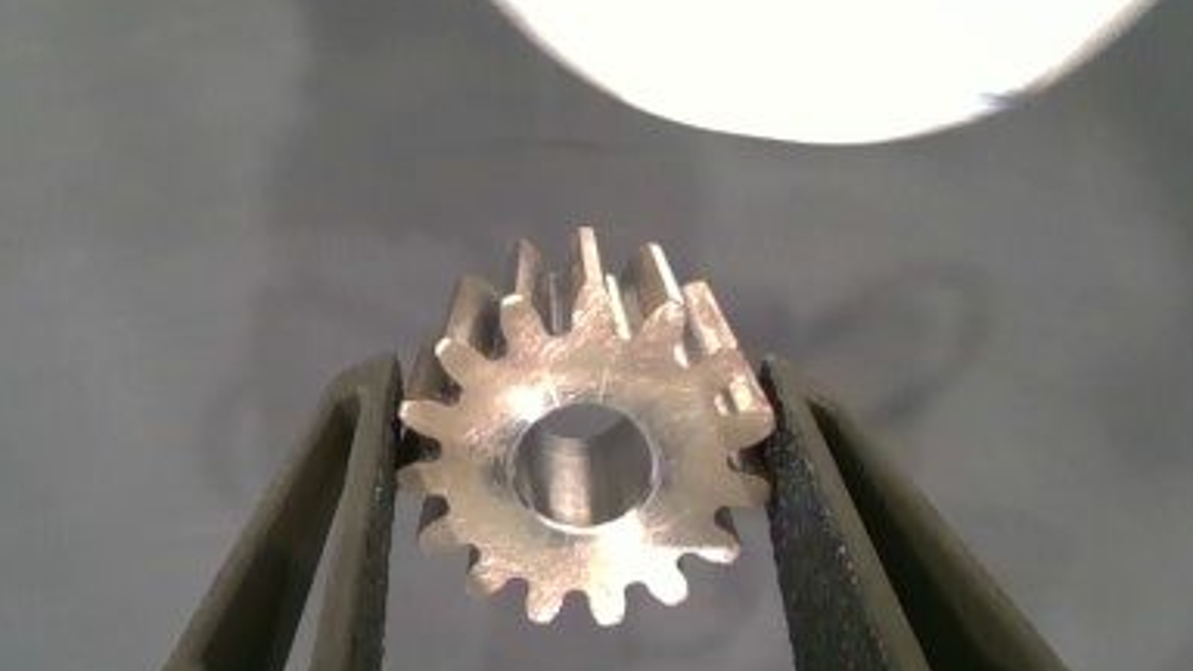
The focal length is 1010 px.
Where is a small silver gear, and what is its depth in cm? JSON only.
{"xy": [585, 442], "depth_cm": 12.7}
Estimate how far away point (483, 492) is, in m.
0.113
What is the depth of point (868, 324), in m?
0.213
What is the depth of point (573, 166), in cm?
19.6
